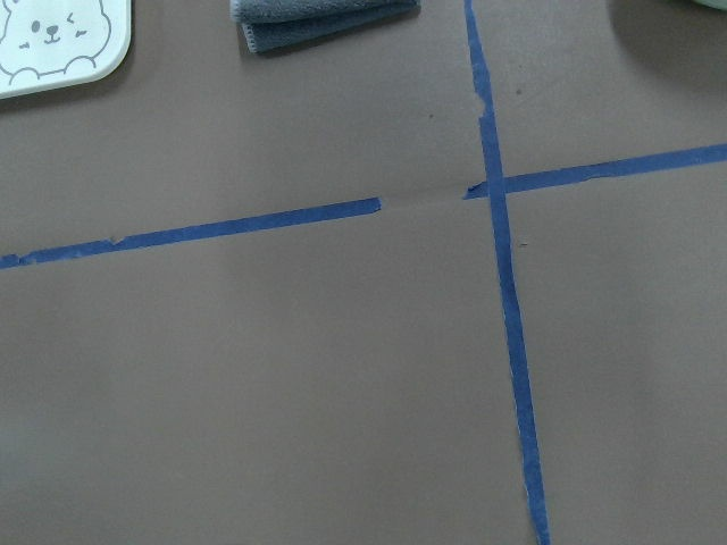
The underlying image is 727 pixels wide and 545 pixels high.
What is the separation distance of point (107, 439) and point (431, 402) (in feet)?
0.735

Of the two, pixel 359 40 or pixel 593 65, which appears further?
pixel 359 40

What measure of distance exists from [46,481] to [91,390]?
7.3 centimetres

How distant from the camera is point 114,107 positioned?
386mm

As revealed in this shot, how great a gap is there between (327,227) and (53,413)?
0.237 m

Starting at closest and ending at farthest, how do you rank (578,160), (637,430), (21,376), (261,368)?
(637,430) < (578,160) < (261,368) < (21,376)

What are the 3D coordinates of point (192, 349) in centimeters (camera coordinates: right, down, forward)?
(-11.6, 5.3, 35.4)

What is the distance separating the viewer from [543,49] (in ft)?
1.069

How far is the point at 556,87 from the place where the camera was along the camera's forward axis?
0.322 meters

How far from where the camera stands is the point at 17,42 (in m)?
0.408

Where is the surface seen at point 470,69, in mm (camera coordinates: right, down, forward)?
(67, -128, 334)

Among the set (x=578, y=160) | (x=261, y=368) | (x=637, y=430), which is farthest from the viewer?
(x=261, y=368)

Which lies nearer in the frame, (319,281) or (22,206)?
(319,281)

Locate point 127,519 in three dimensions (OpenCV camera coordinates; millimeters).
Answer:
(-159, 167, 351)

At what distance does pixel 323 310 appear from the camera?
338mm

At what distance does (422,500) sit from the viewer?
0.314 m

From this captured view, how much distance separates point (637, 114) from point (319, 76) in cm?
20.1

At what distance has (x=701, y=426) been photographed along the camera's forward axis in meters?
0.287

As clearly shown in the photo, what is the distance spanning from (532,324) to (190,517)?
25.1 centimetres

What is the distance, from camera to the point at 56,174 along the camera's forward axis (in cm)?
39.1

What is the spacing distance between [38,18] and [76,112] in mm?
88

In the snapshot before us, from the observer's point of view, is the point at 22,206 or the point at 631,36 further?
the point at 22,206

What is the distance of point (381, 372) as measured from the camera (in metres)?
0.326
